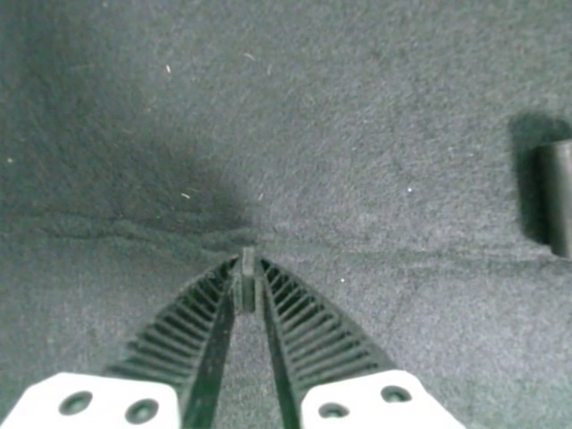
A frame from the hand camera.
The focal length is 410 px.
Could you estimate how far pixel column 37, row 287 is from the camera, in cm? roughly 13.5 centimeters
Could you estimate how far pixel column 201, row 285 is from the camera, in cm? roughly 11.0 centimeters
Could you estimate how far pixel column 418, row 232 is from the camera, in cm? roughly 12.6 centimeters
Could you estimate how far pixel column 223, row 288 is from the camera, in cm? roughly 11.0 centimeters
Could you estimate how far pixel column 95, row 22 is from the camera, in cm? roughly 12.2 centimeters
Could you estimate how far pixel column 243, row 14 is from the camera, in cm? roughly 12.0 centimeters
